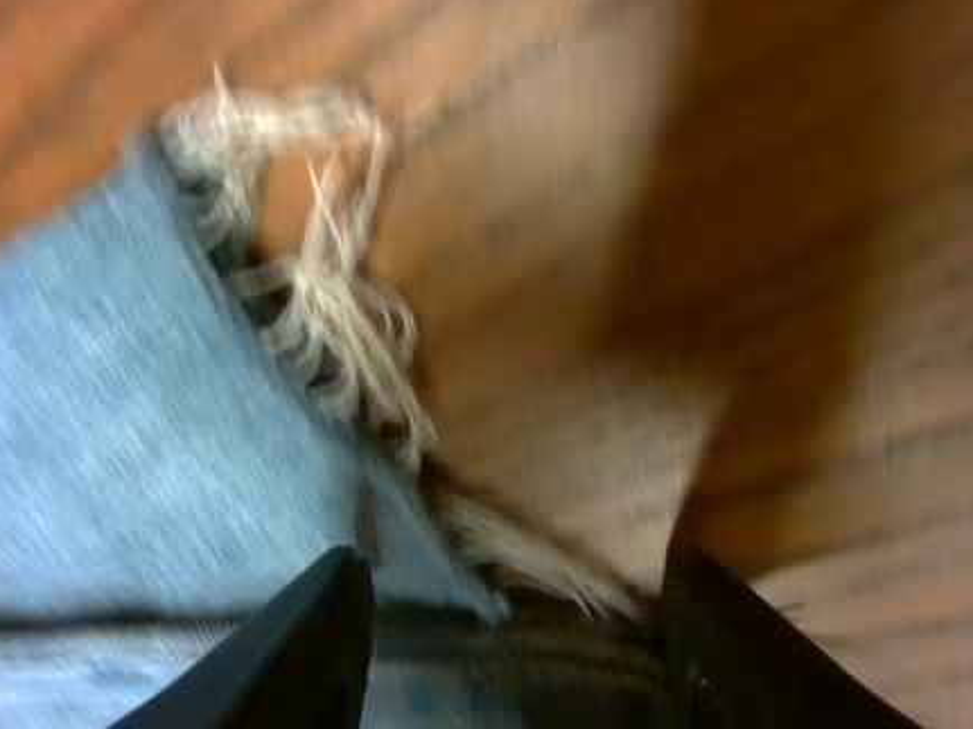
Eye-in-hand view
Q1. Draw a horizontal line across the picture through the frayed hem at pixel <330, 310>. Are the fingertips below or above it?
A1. below

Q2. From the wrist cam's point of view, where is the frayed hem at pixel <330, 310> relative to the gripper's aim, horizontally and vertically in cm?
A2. left 2.2 centimeters, up 3.5 centimeters

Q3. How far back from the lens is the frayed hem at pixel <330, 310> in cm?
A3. 8.9 centimeters

